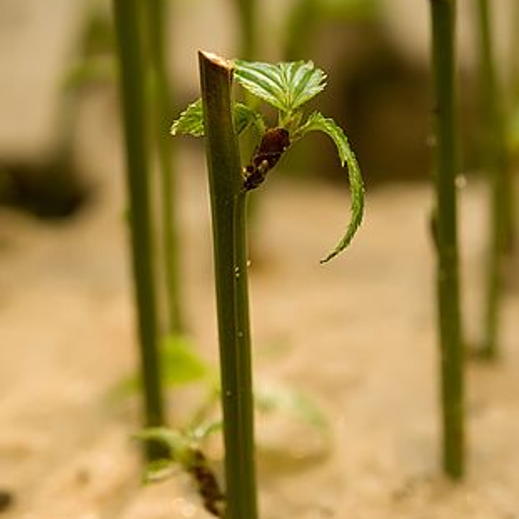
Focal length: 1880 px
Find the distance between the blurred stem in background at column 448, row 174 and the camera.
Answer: 0.414 metres or so.
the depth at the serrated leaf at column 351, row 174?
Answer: 0.336 metres.
